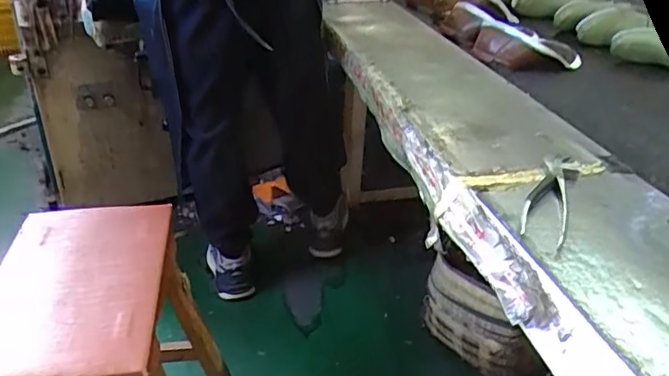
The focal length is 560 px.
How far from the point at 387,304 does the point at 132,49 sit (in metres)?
0.875

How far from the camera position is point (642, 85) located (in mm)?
1165

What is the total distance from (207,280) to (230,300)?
3.54 inches

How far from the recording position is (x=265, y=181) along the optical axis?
1701 mm

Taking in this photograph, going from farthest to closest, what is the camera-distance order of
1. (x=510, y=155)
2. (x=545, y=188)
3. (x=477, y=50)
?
(x=477, y=50)
(x=510, y=155)
(x=545, y=188)

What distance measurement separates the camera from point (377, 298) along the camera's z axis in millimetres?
1494

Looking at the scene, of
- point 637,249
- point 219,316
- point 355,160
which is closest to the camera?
point 637,249

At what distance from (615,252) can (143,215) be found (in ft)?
2.272

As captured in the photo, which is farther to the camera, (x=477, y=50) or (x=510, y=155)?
(x=477, y=50)

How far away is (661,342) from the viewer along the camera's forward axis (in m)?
0.454

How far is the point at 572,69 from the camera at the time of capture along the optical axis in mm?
1175

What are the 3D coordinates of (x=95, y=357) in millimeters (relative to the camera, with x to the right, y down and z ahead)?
(-278, 198, 654)

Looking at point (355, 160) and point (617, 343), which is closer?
point (617, 343)

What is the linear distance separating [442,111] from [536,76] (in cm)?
39.2

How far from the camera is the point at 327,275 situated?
4.942ft

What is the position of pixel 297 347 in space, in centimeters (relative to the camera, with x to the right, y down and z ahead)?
(-9.0, 38.4, 134.8)

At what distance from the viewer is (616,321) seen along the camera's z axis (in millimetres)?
476

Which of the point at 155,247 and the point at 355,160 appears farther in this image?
the point at 355,160

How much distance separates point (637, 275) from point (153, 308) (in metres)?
0.573

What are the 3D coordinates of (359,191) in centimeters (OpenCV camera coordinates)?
(7.5, 1.2, 170.5)

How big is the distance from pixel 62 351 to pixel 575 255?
582 millimetres

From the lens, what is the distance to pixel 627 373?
0.426 metres

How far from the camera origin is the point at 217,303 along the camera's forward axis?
1.426 meters
